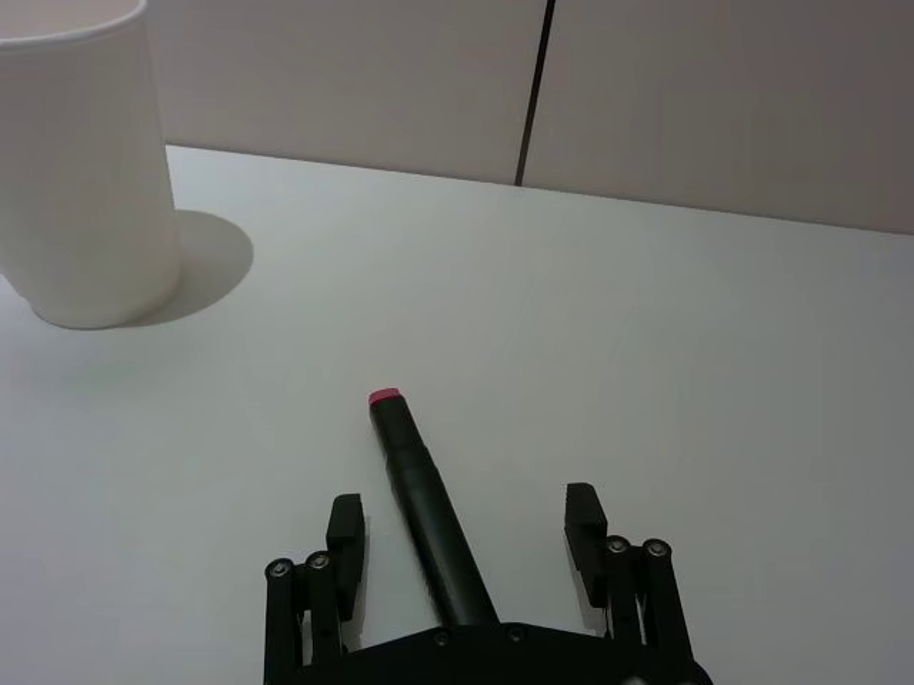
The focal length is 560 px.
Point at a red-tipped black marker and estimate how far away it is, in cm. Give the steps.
Position in the image: (407, 457)
Edges: (404, 520), (449, 502)
Apparent size = √((449 - 404)² + (520 - 502)²) = 48 px
True size ≈ 1.5 cm
Distance from the camera = focal length × true size / apparent size = 560 × 1.5 / 48 = 17.5 cm
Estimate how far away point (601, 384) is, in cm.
24.5
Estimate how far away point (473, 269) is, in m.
0.293
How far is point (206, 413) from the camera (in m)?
0.224
